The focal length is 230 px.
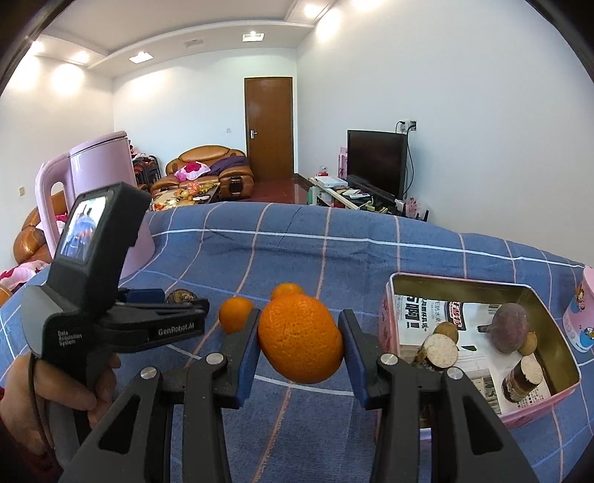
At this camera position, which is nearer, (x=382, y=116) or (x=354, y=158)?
(x=382, y=116)

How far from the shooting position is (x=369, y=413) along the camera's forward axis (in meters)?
0.130

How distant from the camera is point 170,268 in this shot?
293 millimetres

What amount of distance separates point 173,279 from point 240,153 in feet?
12.123

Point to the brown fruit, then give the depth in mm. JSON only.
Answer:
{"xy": [181, 296], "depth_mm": 211}

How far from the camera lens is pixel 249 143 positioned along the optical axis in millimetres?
3718

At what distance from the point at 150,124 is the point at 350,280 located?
4.534 metres

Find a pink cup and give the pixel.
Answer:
(580, 312)

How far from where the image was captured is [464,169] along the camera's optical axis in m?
0.944

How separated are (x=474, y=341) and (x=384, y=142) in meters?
1.542

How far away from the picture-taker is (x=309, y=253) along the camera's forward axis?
27.0 centimetres

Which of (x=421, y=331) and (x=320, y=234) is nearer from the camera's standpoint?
(x=421, y=331)

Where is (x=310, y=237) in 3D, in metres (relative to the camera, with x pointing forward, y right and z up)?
(0.277, 0.014, 0.023)

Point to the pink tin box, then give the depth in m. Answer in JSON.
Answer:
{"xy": [386, 308], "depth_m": 0.177}

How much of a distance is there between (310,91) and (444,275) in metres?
3.635

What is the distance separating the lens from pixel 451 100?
0.855 metres

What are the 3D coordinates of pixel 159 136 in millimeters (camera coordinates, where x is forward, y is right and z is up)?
(3109, -2521, 2144)

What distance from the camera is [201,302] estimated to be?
210 mm

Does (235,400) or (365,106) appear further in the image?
(365,106)

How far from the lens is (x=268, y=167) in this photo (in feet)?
13.228
